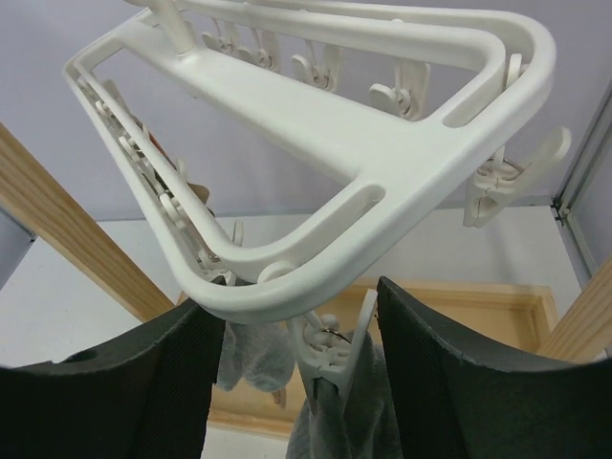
farther target (the spot at pixel (x=283, y=229), the spot at pixel (x=22, y=178)): the spot at pixel (x=283, y=229)
the spot at pixel (x=129, y=335) depth (from camera): 9.0 cm
closer to camera (the spot at pixel (x=20, y=217) vs the spot at pixel (x=450, y=347)): the spot at pixel (x=450, y=347)
the spot at pixel (x=384, y=81) range from camera: 54.9 cm
line length the spot at pixel (x=129, y=335) to the spot at pixel (x=384, y=81): 54.4 cm
distance camera to the spot at pixel (x=18, y=242): 91.8 cm
